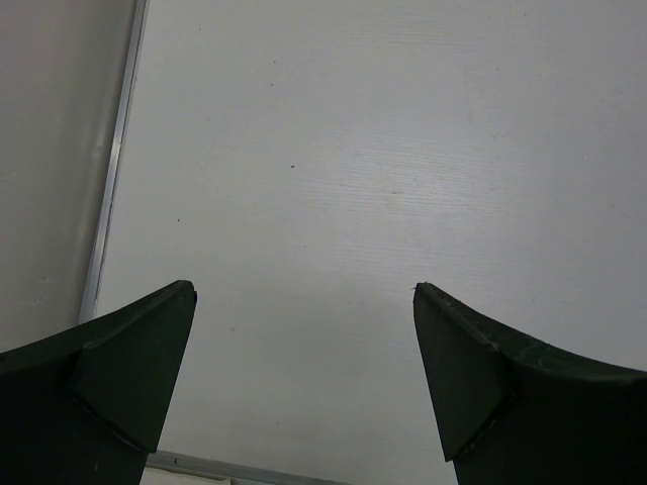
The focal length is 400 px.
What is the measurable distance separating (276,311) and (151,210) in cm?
17.8

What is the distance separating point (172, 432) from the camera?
40.9cm

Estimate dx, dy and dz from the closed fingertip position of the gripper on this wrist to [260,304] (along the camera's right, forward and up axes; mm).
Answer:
(-52, 263, -44)

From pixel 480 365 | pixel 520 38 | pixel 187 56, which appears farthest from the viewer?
pixel 187 56

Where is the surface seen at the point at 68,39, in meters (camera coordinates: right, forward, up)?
(-0.259, 0.411, 0.216)

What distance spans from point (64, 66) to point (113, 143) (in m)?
0.088

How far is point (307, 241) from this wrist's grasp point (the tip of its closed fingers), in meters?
0.265

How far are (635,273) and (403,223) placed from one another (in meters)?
0.227

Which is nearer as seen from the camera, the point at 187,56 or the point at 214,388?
the point at 214,388

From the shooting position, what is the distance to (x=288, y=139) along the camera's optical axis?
0.426m

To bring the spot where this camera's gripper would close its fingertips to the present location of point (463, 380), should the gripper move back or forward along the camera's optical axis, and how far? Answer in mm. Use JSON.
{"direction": "back", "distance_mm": 51}

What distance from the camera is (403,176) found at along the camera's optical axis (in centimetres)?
41.0

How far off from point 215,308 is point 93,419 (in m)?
0.337

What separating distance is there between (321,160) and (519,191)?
0.666ft

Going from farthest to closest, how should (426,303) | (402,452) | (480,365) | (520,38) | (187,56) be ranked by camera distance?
1. (187,56)
2. (520,38)
3. (402,452)
4. (426,303)
5. (480,365)

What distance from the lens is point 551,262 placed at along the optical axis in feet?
1.275

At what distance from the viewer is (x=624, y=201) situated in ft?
1.270

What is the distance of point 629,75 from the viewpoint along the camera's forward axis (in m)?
0.398

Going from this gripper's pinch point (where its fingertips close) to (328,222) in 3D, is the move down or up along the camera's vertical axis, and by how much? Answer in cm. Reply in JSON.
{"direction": "up", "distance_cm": 4.1}

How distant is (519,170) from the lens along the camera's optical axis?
40.0 centimetres

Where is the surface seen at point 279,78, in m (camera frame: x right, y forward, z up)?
(-0.040, 0.433, 0.184)

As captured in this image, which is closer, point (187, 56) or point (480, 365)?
point (480, 365)

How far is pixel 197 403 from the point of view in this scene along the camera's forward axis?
16.12 inches

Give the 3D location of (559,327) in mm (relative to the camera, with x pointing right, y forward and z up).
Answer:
(237, 382, -79)

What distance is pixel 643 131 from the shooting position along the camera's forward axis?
0.392 m

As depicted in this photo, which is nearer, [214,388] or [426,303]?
[426,303]

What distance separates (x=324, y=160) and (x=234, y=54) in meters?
0.161
